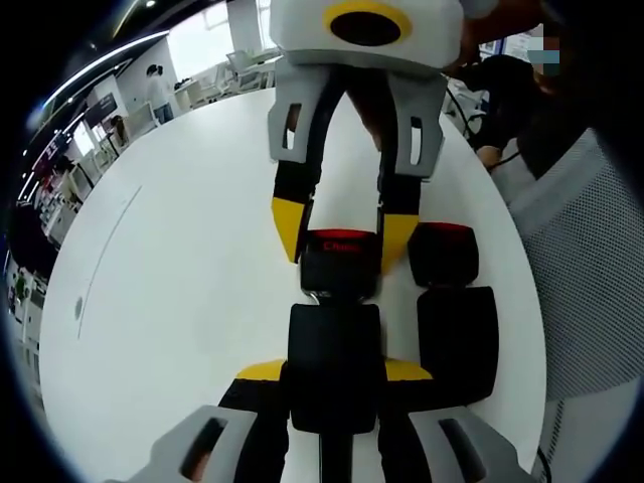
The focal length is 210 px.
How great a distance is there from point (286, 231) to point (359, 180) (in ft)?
0.36

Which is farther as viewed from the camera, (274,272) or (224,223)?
(224,223)

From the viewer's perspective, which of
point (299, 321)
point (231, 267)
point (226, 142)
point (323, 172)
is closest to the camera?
point (299, 321)

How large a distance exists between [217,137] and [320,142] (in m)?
0.30

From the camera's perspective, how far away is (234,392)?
6.6 centimetres

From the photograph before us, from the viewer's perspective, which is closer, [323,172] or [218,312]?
[218,312]

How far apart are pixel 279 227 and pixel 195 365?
0.12m

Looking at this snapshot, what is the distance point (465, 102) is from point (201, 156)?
155.3cm

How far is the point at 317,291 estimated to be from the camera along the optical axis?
13.8 cm

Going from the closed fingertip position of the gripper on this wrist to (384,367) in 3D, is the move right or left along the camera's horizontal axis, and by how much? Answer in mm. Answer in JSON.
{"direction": "right", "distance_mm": 22}

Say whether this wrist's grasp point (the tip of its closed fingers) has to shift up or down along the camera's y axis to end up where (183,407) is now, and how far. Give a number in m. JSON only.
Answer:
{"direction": "down", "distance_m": 0.060}

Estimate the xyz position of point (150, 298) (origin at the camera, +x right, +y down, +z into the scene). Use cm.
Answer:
(-17.8, 4.2, 15.0)

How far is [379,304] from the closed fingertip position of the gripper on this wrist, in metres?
0.05

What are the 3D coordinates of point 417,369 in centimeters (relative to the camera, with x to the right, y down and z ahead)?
(4.0, 5.3, 8.4)

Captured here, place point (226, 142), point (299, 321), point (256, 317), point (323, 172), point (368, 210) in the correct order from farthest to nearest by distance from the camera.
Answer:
point (226, 142) → point (323, 172) → point (368, 210) → point (256, 317) → point (299, 321)

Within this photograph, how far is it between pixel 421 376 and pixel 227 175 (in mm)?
272

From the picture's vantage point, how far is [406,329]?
13.5cm

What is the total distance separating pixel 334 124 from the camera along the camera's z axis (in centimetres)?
28.0

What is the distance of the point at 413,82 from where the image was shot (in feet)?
0.26

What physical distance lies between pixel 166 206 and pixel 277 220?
20.0cm

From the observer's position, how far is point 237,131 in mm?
298

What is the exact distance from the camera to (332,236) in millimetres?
145

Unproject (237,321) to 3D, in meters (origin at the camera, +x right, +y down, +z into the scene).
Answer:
(-0.069, 0.049, 0.141)

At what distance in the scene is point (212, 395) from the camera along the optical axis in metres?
0.11

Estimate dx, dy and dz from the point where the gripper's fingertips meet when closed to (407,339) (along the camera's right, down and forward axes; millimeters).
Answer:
(48, -1, 16)

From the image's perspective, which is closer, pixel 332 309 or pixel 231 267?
pixel 332 309

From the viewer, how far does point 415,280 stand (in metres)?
0.15
